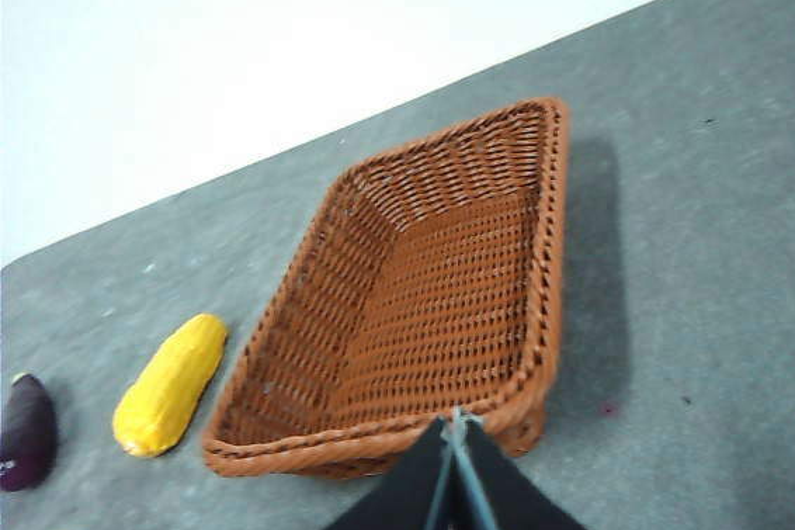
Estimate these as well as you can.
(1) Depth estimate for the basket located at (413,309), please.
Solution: It's 42.3 cm away.
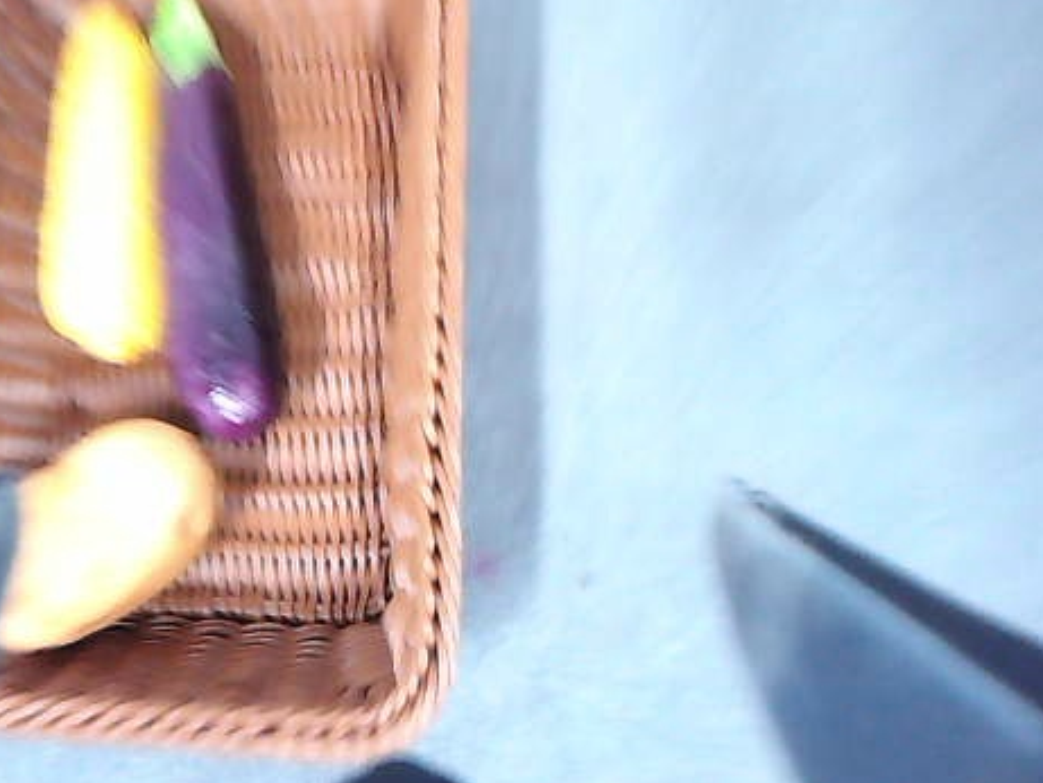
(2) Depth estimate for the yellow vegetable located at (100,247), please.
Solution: It's 36.8 cm away.
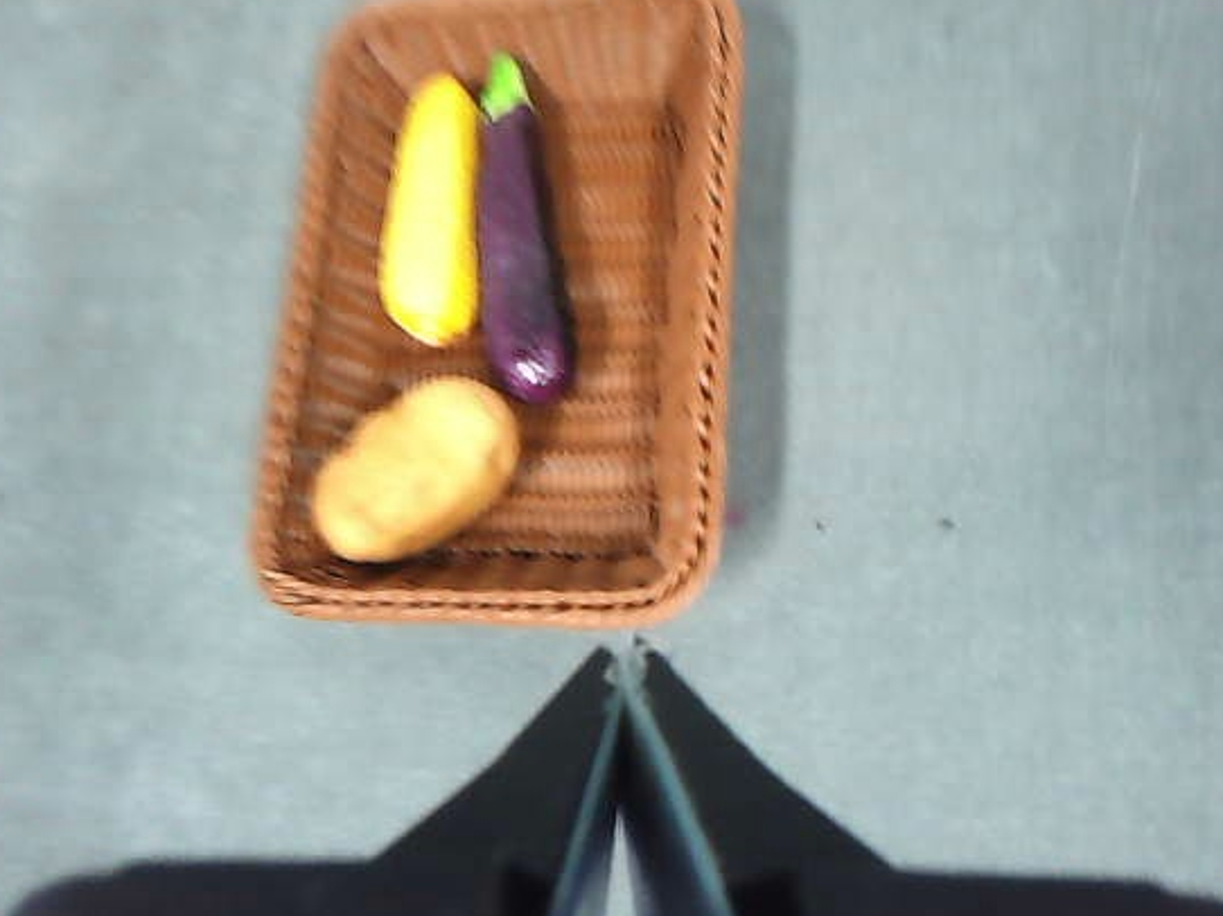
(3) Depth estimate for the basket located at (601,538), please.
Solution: It's 44.7 cm away.
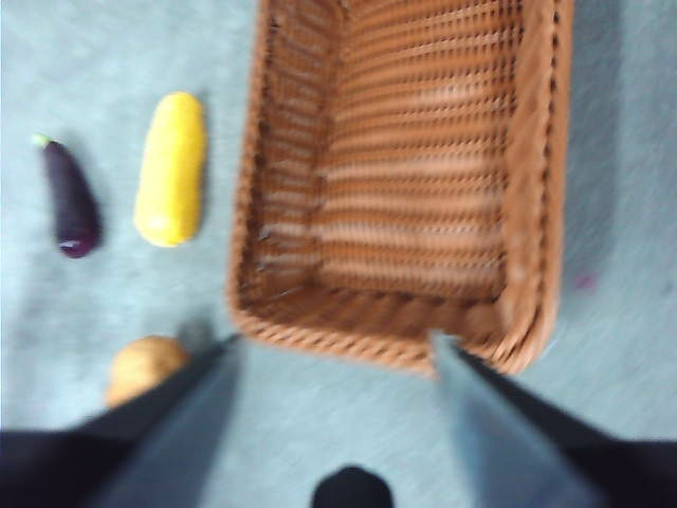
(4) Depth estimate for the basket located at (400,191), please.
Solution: It's 30.9 cm away.
